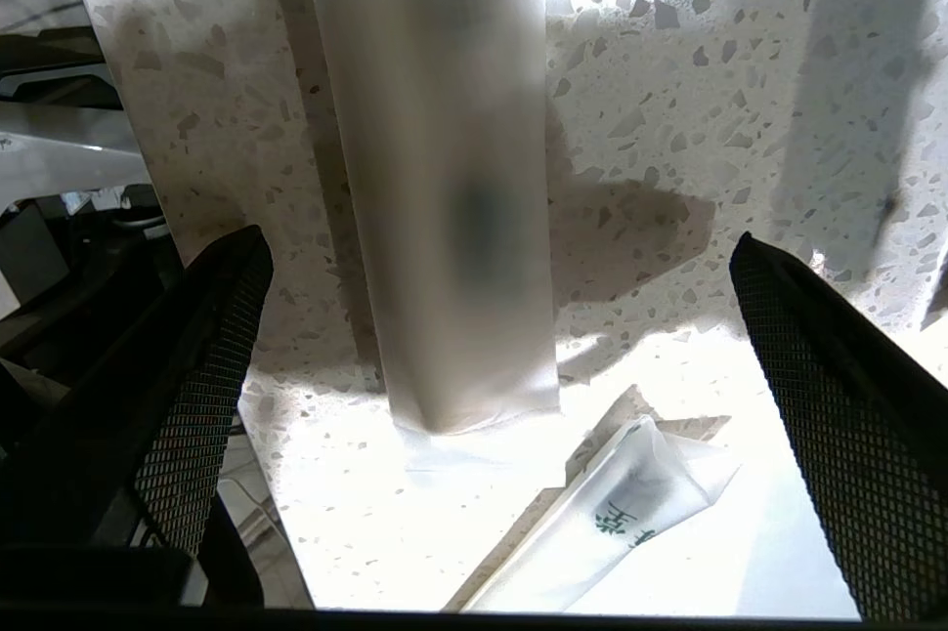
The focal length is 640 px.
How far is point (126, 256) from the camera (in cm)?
86.4
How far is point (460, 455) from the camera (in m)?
0.167
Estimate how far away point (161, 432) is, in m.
0.078
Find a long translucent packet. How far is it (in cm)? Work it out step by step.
Location: (441, 173)
Opposite edges: (354, 212), (547, 203)
Span in the image = √((547 - 354)² + (212 - 203)²) = 193 px
Actual span ≈ 3.8 cm
Distance from the camera = focal length × actual span / span in the image = 640 × 3.8 / 193 = 12.6 cm
